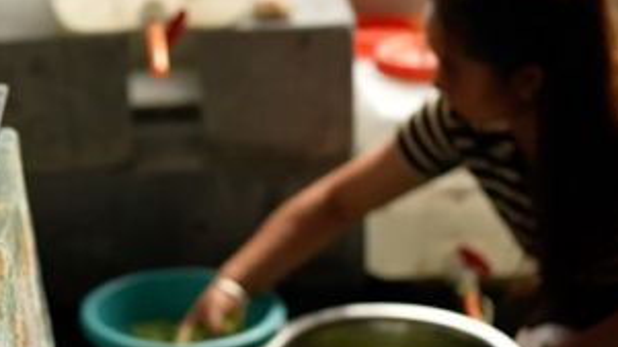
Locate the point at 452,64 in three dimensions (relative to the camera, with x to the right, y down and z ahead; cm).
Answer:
(22, -17, 233)

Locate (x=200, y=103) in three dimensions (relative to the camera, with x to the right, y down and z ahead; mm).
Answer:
(-243, -156, 3316)

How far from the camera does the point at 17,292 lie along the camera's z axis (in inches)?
79.7

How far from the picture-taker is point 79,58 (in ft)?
10.5

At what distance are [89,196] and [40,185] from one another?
0.11m

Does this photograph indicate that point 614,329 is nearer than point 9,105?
Yes

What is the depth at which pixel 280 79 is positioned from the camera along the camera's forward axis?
10.7 feet

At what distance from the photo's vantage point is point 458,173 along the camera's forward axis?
11.3 feet

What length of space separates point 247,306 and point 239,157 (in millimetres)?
428

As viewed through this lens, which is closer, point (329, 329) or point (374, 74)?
point (329, 329)

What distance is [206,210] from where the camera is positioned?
3.37m

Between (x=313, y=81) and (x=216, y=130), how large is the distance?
239 millimetres

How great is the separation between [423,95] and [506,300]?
20.4 inches

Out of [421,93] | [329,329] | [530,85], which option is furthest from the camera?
[421,93]

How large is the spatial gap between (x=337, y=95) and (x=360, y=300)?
0.49m

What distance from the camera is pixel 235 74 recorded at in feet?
10.7

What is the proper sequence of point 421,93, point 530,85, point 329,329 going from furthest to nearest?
point 421,93 → point 329,329 → point 530,85

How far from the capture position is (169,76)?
353 cm

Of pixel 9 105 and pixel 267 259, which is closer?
pixel 267 259

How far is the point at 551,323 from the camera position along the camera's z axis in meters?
2.59

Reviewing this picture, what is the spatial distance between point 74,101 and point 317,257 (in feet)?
2.17

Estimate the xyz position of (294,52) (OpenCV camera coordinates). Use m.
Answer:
(-0.03, -0.26, 3.24)

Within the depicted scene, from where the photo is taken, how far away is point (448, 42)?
91.5 inches
